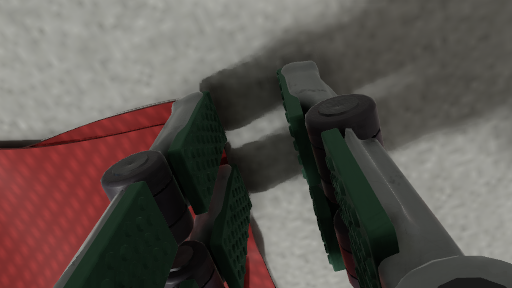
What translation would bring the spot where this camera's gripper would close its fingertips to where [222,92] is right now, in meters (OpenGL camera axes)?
(-0.015, 0.026, -0.015)

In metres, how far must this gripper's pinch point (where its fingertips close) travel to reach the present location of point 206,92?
0.032

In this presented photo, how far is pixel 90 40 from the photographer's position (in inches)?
5.39

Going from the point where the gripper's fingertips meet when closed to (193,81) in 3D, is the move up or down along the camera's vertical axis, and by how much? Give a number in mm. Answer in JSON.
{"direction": "up", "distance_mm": 30}

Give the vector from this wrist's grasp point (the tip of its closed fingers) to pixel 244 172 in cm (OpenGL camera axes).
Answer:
(-0.7, -0.4, -3.0)

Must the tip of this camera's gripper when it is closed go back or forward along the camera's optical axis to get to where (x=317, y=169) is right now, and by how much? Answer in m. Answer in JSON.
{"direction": "back", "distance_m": 0.031}

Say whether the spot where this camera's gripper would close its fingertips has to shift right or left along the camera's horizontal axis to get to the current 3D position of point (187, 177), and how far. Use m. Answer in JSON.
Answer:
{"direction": "left", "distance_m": 0.020}

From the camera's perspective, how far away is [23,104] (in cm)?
14.8

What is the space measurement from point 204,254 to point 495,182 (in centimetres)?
12.5

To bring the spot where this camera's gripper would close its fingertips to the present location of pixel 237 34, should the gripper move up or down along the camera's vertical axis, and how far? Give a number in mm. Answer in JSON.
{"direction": "up", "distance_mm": 45}

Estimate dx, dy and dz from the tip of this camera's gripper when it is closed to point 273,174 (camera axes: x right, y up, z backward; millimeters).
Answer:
(5, -5, -31)

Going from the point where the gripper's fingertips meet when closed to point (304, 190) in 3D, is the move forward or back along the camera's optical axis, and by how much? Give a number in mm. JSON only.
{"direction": "forward", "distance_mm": 34}

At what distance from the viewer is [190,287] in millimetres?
96

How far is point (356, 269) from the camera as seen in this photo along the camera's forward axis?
8.9 cm

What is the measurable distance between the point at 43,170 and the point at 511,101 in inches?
7.11

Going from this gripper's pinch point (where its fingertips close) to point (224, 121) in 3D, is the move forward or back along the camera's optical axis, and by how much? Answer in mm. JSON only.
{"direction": "forward", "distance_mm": 21}

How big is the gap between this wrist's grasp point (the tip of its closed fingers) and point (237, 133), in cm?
2.7

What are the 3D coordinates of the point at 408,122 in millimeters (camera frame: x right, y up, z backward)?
(58, 8, -148)

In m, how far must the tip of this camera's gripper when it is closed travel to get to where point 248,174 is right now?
0.032

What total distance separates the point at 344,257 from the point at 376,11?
3.20 inches
